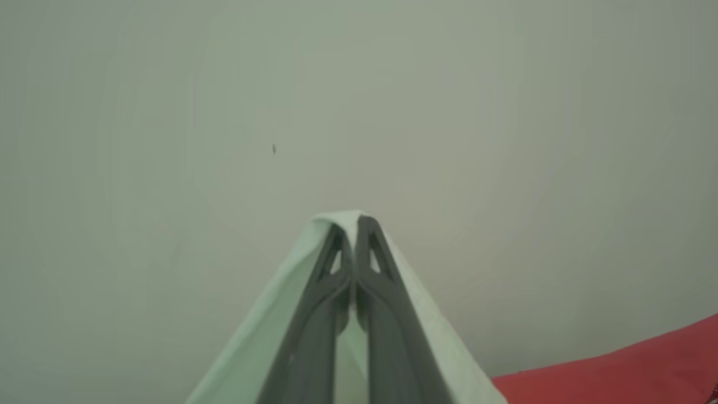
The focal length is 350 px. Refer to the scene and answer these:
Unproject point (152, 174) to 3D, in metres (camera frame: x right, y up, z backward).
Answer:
(-0.198, 0.027, -0.331)

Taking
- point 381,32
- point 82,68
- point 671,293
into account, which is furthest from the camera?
point 671,293

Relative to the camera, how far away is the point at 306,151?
1.244ft

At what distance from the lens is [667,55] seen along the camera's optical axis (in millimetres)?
531

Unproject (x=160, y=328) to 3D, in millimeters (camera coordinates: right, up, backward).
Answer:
(-213, -136, -363)

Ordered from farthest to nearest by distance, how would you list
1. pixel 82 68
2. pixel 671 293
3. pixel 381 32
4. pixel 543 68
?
pixel 671 293, pixel 543 68, pixel 381 32, pixel 82 68

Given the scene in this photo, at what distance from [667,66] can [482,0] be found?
35.6 centimetres

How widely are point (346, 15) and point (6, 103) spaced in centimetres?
31.5

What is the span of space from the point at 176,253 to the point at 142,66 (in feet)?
0.59

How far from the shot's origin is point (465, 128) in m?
0.44

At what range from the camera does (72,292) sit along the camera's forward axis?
0.33m

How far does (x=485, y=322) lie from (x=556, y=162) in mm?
257

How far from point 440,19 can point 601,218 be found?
421 millimetres

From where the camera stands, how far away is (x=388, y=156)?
415 mm

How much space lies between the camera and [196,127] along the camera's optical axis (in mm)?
336

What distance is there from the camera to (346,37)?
368 mm

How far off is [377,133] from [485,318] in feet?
1.09

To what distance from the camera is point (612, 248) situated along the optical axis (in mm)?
605

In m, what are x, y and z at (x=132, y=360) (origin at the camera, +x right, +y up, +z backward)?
(-0.244, -0.171, -0.358)

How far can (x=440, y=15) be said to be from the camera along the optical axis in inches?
15.51

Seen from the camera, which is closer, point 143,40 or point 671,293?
point 143,40

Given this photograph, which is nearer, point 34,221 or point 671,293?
point 34,221

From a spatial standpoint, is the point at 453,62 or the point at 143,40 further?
the point at 453,62
